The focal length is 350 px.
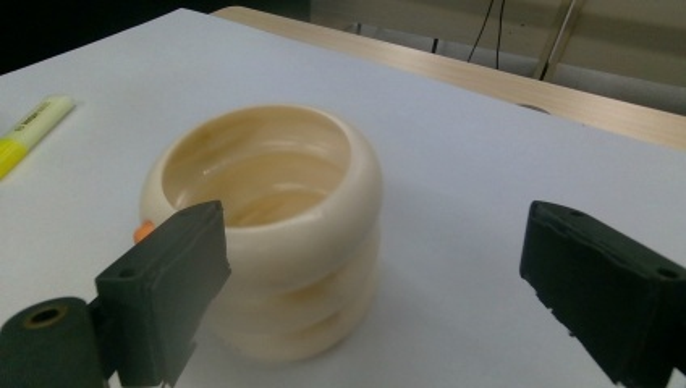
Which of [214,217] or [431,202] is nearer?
[214,217]

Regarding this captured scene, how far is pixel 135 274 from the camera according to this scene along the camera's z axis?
0.060 meters

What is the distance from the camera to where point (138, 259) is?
0.212 ft

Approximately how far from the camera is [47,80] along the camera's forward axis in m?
0.413

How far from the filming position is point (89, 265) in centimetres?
22.8

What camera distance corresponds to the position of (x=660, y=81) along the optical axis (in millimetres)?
1174

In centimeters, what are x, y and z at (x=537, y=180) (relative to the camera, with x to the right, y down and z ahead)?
(14.9, -1.0, 26.7)

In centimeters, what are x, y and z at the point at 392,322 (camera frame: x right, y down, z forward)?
(2.8, 7.2, 19.5)

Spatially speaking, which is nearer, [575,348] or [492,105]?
[575,348]

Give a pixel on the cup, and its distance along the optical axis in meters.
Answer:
[267, 225], 0.121 meters

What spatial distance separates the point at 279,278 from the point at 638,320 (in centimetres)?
9.7

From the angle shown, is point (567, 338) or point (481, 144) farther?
point (481, 144)

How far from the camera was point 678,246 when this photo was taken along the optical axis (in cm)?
22.2

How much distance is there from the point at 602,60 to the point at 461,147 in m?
1.295

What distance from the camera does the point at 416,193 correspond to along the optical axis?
26.3 centimetres

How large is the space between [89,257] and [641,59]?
1568mm

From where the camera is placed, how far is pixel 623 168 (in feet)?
0.890

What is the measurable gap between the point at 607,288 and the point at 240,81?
390 mm
